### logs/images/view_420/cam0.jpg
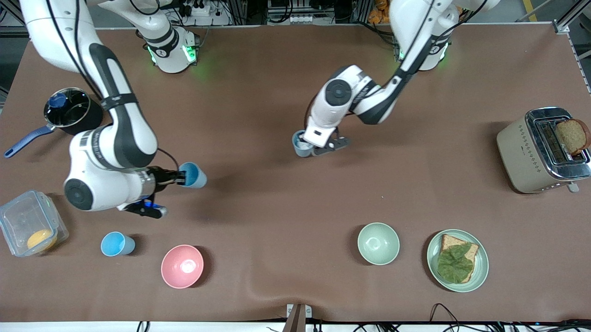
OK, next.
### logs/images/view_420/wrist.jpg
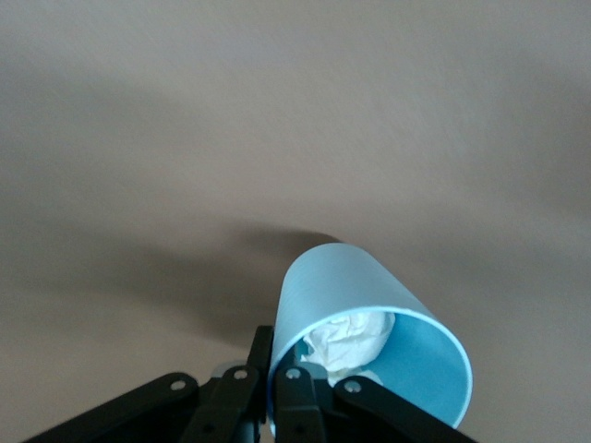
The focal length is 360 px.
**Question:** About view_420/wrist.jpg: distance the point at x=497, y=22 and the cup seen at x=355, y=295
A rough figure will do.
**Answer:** About 15 cm

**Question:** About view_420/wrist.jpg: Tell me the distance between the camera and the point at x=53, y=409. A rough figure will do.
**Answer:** About 21 cm

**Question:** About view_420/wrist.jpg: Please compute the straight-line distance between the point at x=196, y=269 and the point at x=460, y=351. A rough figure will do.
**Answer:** About 13 cm

